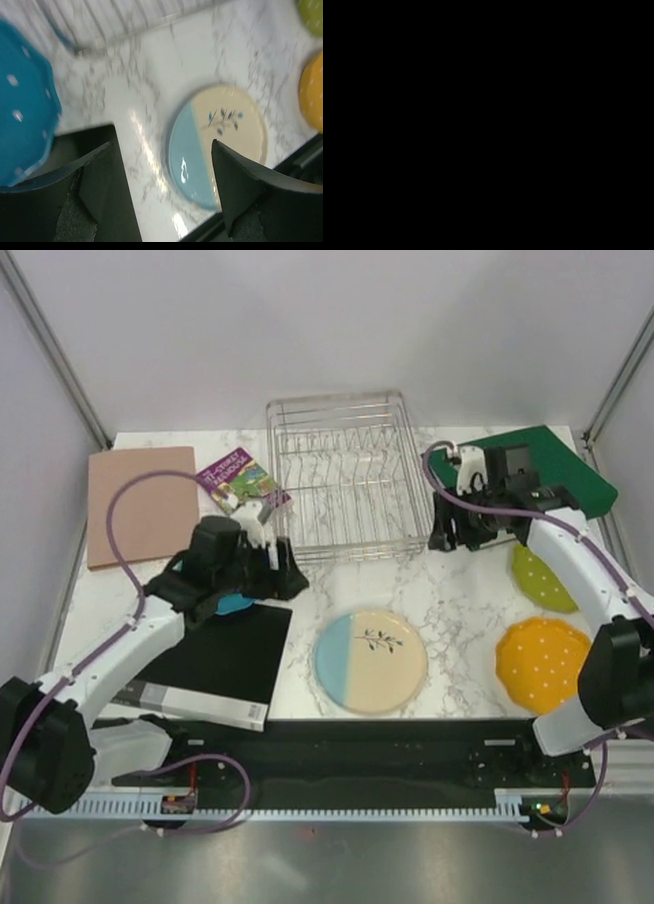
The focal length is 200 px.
Straight-line range from the fingertips to the blue plate at [20, 100]: 16.8 cm.
